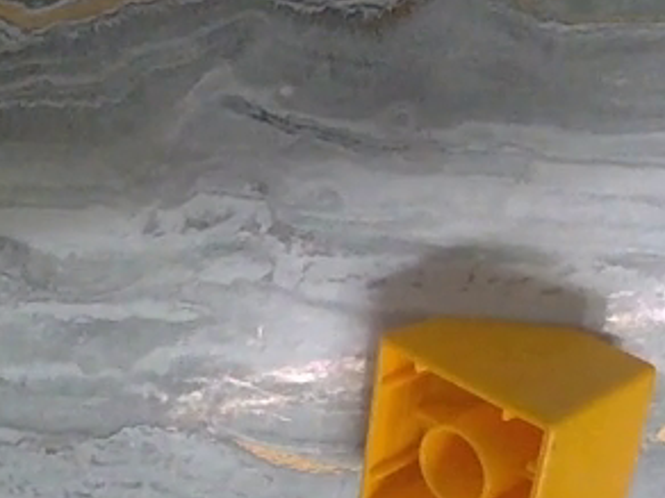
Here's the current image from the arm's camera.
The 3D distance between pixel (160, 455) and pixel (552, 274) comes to 0.070 metres.
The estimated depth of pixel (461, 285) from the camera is 0.139 metres.
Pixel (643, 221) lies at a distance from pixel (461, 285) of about 0.030 metres.
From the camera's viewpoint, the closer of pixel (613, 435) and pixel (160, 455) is pixel (613, 435).
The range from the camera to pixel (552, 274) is 0.139 metres.
